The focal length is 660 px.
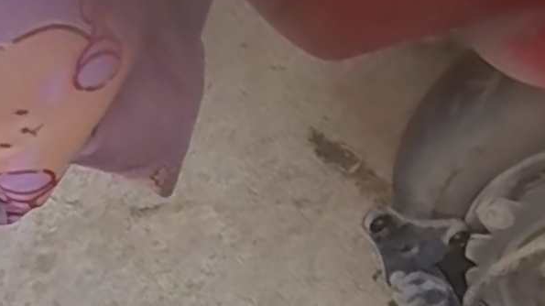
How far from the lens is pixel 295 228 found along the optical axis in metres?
0.65

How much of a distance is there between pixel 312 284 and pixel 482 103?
28.8cm

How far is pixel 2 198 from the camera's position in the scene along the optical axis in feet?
0.72

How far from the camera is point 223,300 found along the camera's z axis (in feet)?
2.00

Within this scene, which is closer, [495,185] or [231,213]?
[495,185]

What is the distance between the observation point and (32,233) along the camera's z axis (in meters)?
0.62

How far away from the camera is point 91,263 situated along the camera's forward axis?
2.034 ft

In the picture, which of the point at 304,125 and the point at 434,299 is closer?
the point at 434,299

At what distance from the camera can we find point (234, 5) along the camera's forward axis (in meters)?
0.73

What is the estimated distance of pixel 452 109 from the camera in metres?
0.41

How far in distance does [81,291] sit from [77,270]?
0.068ft

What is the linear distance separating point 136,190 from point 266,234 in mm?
136

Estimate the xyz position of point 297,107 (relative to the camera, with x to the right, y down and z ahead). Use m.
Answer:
(0.026, -0.047, 0.705)

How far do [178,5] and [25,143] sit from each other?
0.19m

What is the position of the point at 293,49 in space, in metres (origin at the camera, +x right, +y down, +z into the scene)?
(0.022, -0.111, 0.728)

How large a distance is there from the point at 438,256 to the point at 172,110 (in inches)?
8.42

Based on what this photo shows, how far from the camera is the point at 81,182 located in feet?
2.13

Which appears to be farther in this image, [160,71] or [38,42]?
[160,71]

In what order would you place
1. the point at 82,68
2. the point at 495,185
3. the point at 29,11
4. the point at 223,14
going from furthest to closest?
the point at 223,14, the point at 495,185, the point at 82,68, the point at 29,11

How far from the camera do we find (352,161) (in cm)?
67.8

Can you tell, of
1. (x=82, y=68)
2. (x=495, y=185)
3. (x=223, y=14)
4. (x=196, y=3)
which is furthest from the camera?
(x=223, y=14)

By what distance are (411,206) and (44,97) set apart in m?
0.33

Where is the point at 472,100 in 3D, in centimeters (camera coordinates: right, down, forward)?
(11.7, -3.0, 39.7)
